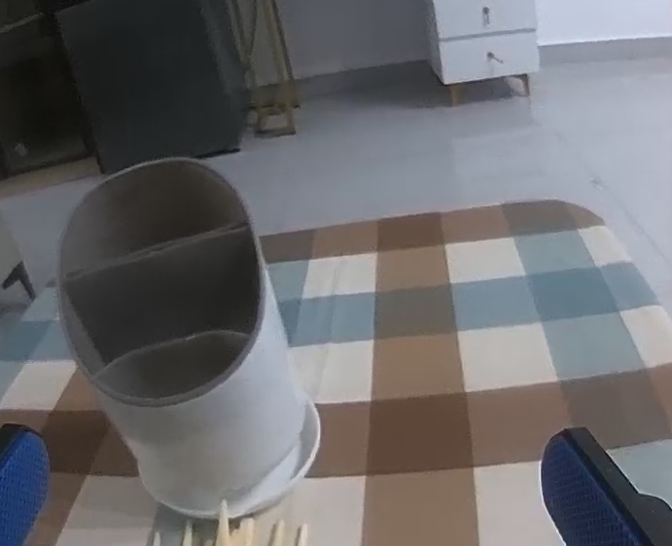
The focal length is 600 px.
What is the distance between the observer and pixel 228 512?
31.4cm

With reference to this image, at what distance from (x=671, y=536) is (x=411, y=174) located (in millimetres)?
1519

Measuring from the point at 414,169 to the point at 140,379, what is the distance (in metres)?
1.368

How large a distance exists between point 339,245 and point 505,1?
4.980 feet

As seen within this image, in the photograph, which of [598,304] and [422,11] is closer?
[598,304]

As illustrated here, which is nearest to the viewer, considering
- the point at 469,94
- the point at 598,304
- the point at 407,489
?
the point at 407,489

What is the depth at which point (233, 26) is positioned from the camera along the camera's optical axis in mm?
2014

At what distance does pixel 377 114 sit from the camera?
200.3cm

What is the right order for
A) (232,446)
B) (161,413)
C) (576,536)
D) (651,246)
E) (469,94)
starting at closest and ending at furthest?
(576,536) < (161,413) < (232,446) < (651,246) < (469,94)

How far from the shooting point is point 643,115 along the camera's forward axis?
5.463ft

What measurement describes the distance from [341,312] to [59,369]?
0.249 metres

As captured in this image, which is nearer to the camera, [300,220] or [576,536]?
[576,536]

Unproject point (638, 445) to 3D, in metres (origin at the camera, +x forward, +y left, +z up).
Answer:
(0.312, -0.180, -0.102)

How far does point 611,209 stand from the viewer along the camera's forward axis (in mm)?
1227

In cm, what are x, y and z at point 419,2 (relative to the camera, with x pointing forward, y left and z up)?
(213.7, -33.5, 104.0)

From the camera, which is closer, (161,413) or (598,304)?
(161,413)

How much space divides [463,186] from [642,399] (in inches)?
44.92

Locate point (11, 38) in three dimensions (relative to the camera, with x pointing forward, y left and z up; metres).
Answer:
(1.744, 1.120, 0.814)

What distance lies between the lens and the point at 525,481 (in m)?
0.312

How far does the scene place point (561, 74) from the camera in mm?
2107

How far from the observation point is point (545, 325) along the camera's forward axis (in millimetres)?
421

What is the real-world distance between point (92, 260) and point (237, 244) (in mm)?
83

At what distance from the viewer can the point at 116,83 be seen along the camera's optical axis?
1.764 m
